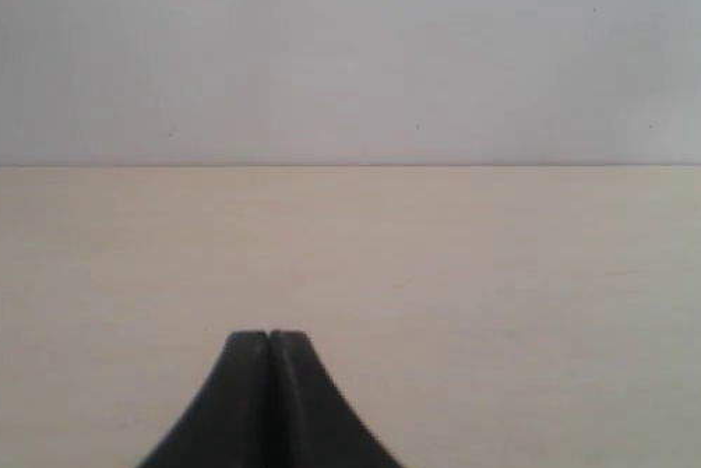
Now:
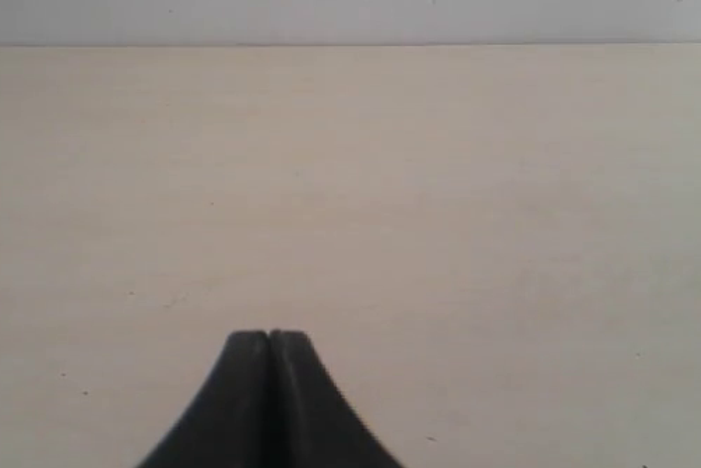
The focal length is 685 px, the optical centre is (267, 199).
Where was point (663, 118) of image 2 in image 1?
[639, 242]
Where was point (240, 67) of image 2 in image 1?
[235, 185]
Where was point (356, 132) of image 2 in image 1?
[345, 253]
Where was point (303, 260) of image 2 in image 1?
hidden
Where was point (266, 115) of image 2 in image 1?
[258, 235]
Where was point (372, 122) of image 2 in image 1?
[360, 243]
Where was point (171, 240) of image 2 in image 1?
[164, 368]
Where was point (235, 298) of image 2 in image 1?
hidden
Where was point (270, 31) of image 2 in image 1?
[263, 150]
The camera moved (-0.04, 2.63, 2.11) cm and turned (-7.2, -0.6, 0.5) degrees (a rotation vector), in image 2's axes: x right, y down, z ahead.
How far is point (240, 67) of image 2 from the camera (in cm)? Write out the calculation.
In image 1: (235, 185)
Lens distortion: small
Without the rotation = (235, 185) rotated by (7.2, 0.6, -0.5) degrees = (241, 98)
Parallax in y = 98 - 67 = 31 px
Pixels from centre = 98 - 199 = -101 px
Depth = (focal length * move down - pixels from centre * move ahead) / parallax = (685 * 2.63 - (-101) * 2.11) / 31 = (1801.55 - (-213.11)) / 31 = 2014.66 / 31 = 65.0 cm
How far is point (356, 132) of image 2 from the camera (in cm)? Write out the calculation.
In image 1: (345, 253)
Lens distortion: small
Without the rotation = (345, 253) rotated by (7.2, 0.6, -0.5) degrees = (352, 166)
Parallax in y = 166 - 132 = 34 px
Pixels from centre = 166 - 199 = -33 px
Depth = (focal length * move down - pixels from centre * move ahead) / parallax = (685 * 2.63 - (-33) * 2.11) / 34 = (1801.55 - (-69.63)) / 34 = 1871.18 / 34 = 55.0 cm
